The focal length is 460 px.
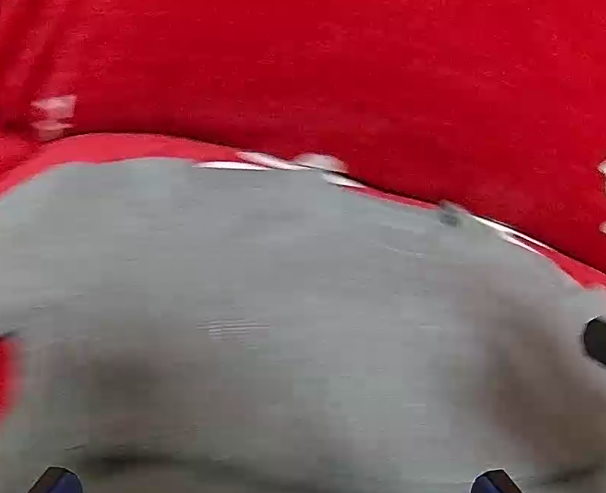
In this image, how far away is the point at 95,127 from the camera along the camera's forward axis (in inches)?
14.95

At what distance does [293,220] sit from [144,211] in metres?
0.094

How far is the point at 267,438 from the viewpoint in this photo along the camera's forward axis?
0.168 meters

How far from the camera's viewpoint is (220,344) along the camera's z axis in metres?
0.199

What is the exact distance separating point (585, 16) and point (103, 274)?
41.6cm

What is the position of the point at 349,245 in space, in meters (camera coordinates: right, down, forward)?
(0.030, -0.001, 0.294)

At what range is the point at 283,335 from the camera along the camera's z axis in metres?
0.215

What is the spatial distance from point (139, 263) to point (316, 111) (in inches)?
7.93

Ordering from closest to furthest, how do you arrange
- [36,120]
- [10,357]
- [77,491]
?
[77,491] < [10,357] < [36,120]

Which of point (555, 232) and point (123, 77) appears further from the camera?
point (555, 232)

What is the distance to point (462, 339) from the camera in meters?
0.249

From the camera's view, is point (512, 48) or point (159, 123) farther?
point (159, 123)

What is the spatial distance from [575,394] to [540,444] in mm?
61

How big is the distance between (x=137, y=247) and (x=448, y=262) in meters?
0.205

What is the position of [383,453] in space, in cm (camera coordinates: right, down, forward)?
(3.5, 8.4, 17.6)

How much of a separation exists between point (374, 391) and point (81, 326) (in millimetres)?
135

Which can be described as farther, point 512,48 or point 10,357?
point 512,48

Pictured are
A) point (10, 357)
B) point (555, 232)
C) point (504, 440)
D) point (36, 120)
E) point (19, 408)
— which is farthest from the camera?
point (555, 232)

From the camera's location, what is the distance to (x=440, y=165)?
38.0 centimetres

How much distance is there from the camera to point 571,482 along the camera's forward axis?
0.186m

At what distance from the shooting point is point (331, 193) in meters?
0.344

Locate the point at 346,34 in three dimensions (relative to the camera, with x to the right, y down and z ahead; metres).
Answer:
(0.034, -0.160, 0.322)

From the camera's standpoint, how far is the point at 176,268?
9.08 inches
